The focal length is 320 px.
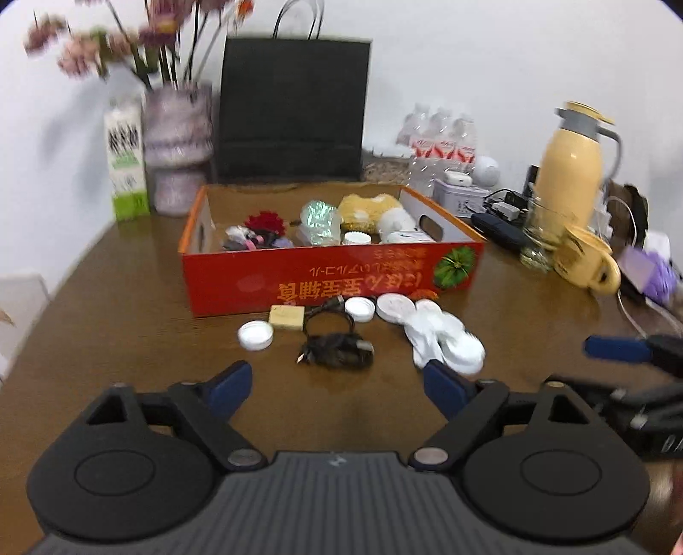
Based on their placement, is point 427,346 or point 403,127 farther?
point 403,127

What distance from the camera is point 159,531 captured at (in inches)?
1.32

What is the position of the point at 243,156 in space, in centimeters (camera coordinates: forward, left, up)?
(50.4, 16.7, 22.4)

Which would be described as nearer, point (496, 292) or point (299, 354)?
point (299, 354)

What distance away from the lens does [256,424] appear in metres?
0.206

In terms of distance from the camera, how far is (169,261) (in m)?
0.383

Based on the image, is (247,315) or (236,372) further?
(247,315)

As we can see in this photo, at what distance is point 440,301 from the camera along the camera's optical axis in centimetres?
35.7

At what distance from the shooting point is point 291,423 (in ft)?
0.692

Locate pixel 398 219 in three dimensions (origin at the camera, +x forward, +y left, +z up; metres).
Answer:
(0.440, -0.083, 0.093)

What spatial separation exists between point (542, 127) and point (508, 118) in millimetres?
143

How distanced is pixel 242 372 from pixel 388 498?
3.78 inches

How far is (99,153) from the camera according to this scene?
50.0cm

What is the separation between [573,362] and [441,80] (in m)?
0.633

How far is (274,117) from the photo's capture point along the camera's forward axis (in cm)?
48.1

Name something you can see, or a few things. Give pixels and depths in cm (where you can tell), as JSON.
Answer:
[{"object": "coiled black cable", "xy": [337, 351]}, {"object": "brown table", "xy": [127, 308], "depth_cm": 29.5}, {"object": "tan block", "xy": [286, 318], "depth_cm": 29.0}, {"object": "black paper bag", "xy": [295, 111], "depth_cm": 48.3}, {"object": "red cardboard box", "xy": [333, 273], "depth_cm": 30.8}, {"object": "milk carton", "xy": [126, 170], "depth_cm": 46.4}]

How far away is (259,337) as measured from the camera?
0.887ft

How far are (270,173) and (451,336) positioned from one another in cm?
42.0
